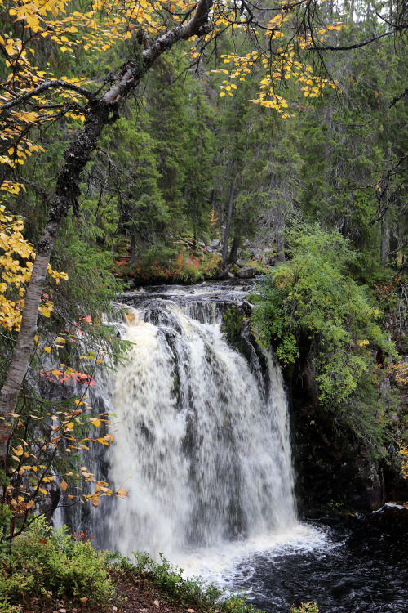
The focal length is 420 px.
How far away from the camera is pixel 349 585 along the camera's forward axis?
836 centimetres

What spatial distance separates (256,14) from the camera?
1675 cm

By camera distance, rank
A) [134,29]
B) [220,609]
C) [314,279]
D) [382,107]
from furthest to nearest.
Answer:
[382,107] > [314,279] > [220,609] > [134,29]

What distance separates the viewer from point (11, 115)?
386cm

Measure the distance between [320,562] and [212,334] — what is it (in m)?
5.93

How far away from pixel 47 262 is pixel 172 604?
12.9 ft

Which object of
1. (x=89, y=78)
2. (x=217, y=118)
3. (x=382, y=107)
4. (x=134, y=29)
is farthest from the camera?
(x=217, y=118)

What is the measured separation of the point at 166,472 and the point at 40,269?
7.11 m

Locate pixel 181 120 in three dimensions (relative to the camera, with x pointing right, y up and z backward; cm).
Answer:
(-120, 989, -2223)

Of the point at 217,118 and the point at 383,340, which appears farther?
the point at 217,118

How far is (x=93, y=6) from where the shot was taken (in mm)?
4172

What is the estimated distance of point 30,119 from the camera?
350 centimetres

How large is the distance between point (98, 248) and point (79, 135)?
328 cm

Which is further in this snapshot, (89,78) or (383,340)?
(383,340)

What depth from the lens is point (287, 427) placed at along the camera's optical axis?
12.1 meters

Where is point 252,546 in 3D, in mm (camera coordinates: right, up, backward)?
(1126, -5553, -9672)

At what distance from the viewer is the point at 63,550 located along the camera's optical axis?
163 inches

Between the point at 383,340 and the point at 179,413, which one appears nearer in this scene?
the point at 179,413

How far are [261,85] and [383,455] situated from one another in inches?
420

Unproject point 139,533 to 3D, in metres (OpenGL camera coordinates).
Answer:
(-1.32, -4.61, -8.49)

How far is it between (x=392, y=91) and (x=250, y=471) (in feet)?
53.0

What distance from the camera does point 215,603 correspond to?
5.03 m

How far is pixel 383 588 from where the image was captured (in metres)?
8.38
